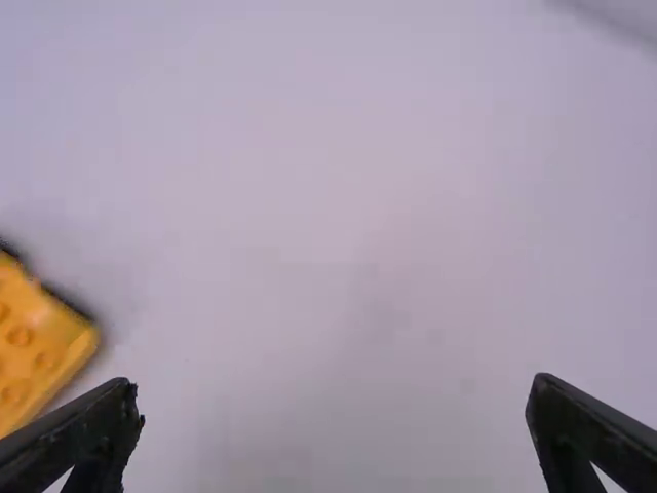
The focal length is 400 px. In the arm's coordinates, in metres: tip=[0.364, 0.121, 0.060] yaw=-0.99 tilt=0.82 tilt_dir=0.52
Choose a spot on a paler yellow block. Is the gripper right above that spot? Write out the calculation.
Paler yellow block: pixel (48, 341)
Where the gripper would land: (319, 402)
Gap right in the image ≈ -0.115 m
Gap up in the image ≈ 0.024 m
Image right, in the arm's axes = (cos(yaw), sin(yaw)) = (cos(-0.99), sin(-0.99)) = (0.549, -0.836)
Image up, in the arm's axes = (-sin(yaw), cos(yaw)) = (0.836, 0.549)
Move = gap right * image right + gap up * image up = -0.115 * (0.549, -0.836) + 0.024 * (0.836, 0.549) = (-0.043, 0.109) m
Goal = tip + move = (0.364, 0.121) + (-0.043, 0.109) = (0.321, 0.230) m
Length of the move = sqrt((-0.043)^2 + 0.109^2) = 0.117 m
Lined up (within 0.02 m)? 0.117 >= 0.02, so no
